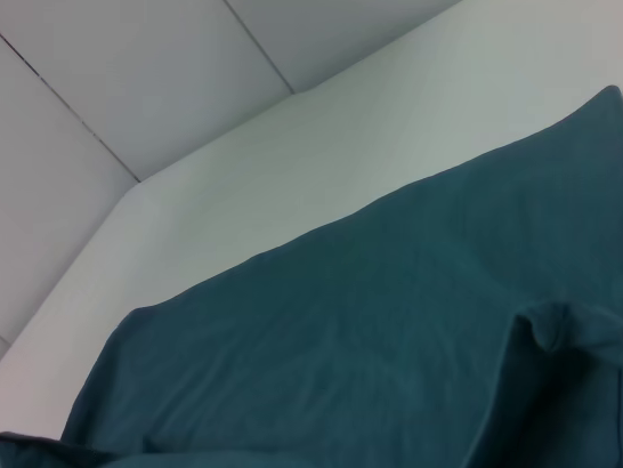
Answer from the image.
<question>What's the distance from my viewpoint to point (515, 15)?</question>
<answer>726 millimeters or so.</answer>
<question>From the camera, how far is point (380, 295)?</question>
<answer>It's roughly 492 millimeters from the lens.</answer>
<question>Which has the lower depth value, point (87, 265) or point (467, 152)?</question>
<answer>Point (467, 152), by the look of it.</answer>
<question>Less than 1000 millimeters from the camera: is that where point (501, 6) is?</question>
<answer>Yes.</answer>
